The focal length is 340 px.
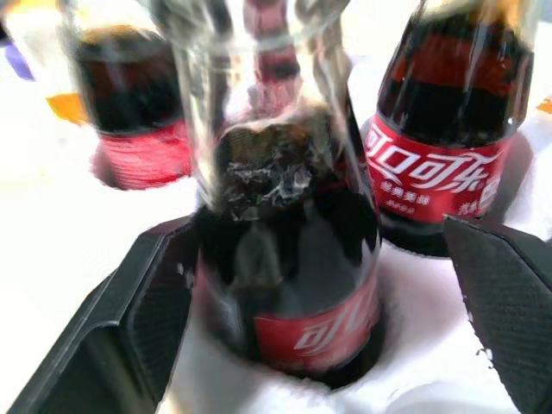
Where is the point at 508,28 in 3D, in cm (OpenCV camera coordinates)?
(7.4, -5.6, 10.6)

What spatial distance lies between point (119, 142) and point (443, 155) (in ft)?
0.408

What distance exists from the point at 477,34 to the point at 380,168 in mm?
54

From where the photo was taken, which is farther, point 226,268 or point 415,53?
point 415,53

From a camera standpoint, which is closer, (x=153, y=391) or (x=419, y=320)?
(x=153, y=391)

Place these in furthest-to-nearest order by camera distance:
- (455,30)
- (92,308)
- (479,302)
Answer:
(455,30), (479,302), (92,308)

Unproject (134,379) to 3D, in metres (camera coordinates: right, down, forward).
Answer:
(-0.026, 0.033, 0.063)

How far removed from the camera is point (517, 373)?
69 mm

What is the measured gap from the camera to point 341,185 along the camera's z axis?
8.0 centimetres

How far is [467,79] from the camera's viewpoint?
0.364 ft

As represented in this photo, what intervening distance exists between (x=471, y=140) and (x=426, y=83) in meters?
0.025

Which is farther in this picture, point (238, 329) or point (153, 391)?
point (238, 329)

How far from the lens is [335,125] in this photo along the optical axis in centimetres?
7.6

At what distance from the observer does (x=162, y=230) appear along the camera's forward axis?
8.1 cm

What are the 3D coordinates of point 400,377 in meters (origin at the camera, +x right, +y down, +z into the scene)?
(0.038, 0.050, 0.099)

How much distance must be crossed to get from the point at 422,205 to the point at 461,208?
0.048 feet

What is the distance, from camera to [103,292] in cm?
6.3

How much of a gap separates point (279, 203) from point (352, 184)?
0.064 ft

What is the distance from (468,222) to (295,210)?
4.6cm

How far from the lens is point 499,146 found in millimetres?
120

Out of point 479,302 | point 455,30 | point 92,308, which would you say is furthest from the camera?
point 455,30

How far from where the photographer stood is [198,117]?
0.073m

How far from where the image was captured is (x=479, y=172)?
123 mm
